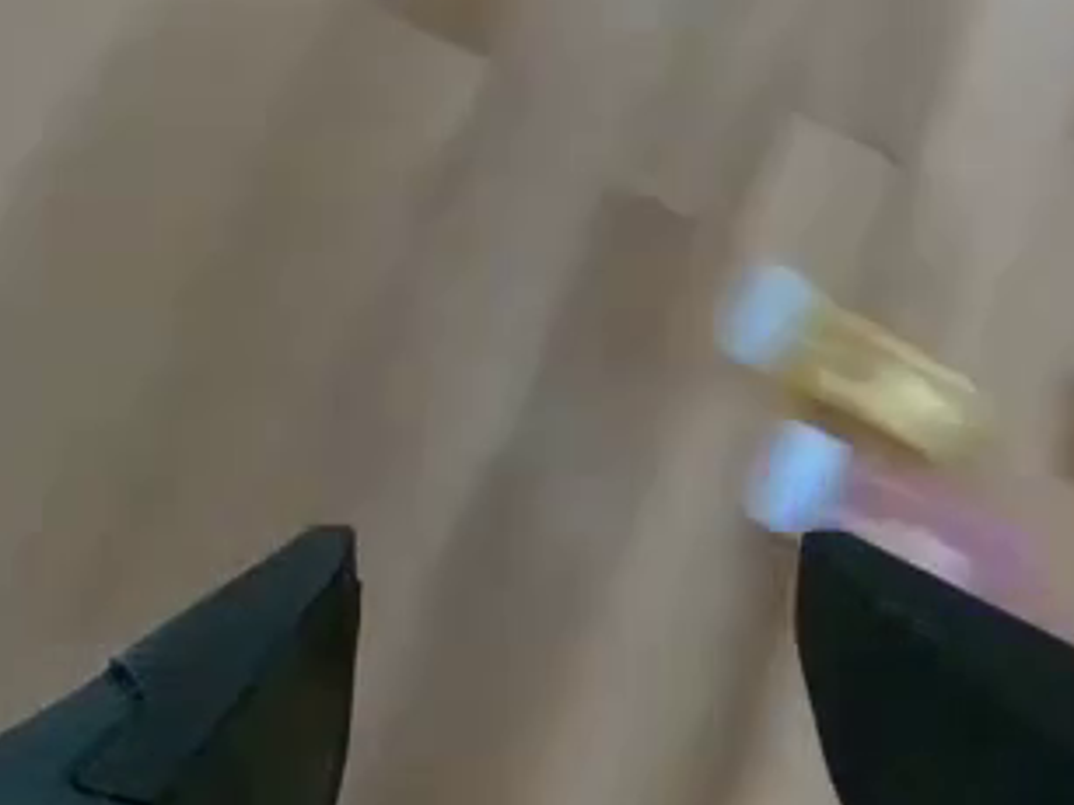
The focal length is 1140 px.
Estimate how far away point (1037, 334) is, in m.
0.325
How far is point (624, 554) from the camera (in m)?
0.277
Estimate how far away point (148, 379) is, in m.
0.267
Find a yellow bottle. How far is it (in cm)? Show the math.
Pixel: (795, 337)
Endpoints: (736, 297), (974, 437)
Size in the image = √((974 − 736)² + (437 − 297)²) = 276 px
Real size ≈ 7.6 cm
Depth = focal length × real size ÷ size in the image = 1140 × 7.6 ÷ 276 = 31.4 cm
